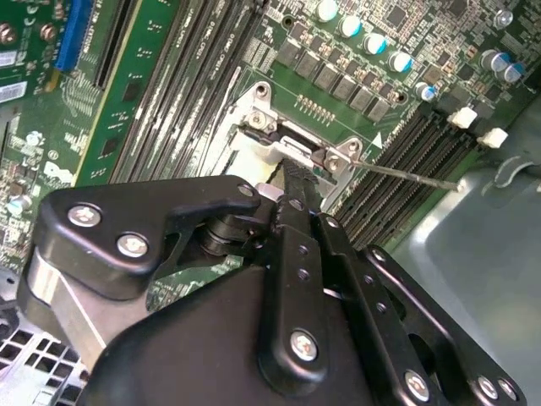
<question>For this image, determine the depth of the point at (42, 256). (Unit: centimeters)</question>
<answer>6.6 cm</answer>
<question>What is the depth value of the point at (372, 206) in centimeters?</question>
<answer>19.3 cm</answer>
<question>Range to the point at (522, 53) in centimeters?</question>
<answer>15.5 cm</answer>
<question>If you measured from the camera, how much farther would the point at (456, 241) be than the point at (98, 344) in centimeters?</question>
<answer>11.6 cm</answer>
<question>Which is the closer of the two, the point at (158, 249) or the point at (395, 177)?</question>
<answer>the point at (158, 249)</answer>
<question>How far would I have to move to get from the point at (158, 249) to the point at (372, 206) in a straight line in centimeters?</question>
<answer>14.7 cm</answer>
